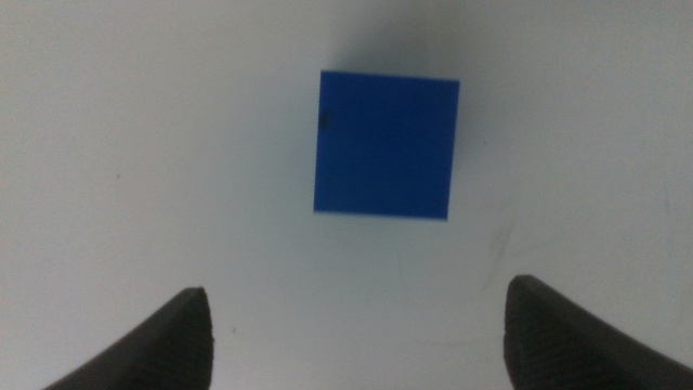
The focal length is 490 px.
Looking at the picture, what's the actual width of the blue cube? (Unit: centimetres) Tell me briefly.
Something like 4.9 centimetres.
